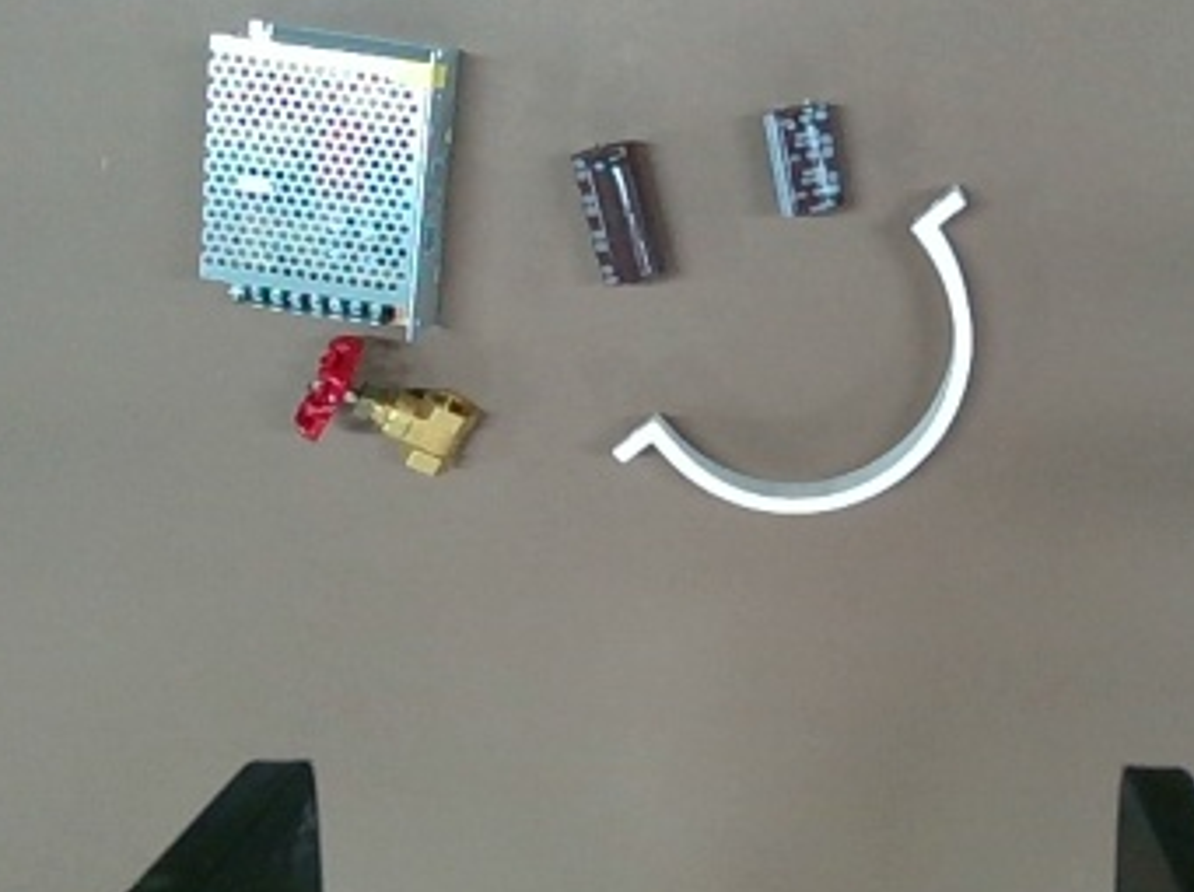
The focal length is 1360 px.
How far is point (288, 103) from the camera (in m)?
0.59
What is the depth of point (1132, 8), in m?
0.60
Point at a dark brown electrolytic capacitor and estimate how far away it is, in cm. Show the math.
Location: (607, 173)
Opposite edges: (604, 144), (633, 281)
Size in the image = √((633 − 604)² + (281 − 144)²) = 140 px
Actual size ≈ 6.2 cm
Distance = focal length × actual size ÷ size in the image = 1360 × 6.2 ÷ 140 = 60.2 cm
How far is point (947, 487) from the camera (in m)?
0.65
